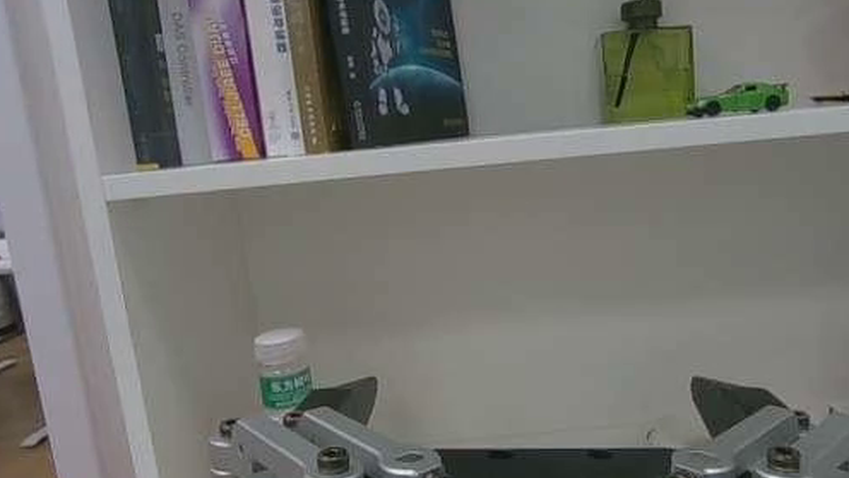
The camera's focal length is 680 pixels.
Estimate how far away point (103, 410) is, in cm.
76.8
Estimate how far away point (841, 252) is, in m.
0.733
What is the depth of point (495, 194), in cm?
72.2
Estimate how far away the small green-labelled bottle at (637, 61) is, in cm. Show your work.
Real span ≈ 8.8 cm
Opposite edges: (603, 62), (694, 60)
Apparent span = √((694 - 603)² + (62 - 60)²) = 91 px
Distance = focal length × real span / apparent span = 680 × 8.8 / 91 = 65.8 cm
